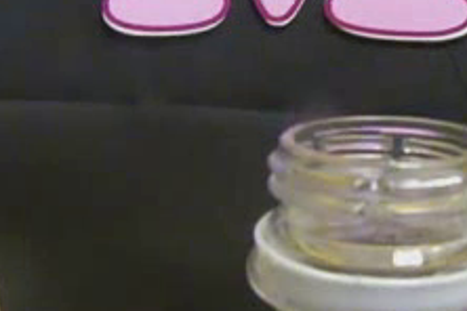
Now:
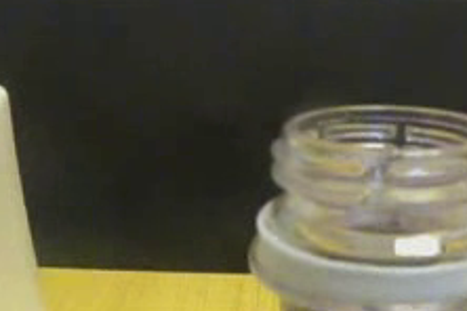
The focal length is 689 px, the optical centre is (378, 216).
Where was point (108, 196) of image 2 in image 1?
out of view
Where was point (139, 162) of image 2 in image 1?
[95, 286]
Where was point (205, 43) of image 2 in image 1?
[146, 185]
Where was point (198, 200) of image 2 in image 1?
out of view
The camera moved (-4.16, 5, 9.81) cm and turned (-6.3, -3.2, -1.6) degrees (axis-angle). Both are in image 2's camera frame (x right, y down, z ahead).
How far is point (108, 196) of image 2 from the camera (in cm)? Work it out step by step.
Same point in image 1: out of view, so can't triangulate
Depth by eye ≈ 52.9 cm
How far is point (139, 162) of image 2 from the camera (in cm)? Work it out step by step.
Same point in image 1: (95, 286)
Lens distortion: too large to triangulate
Depth by eye ≈ 52.6 cm
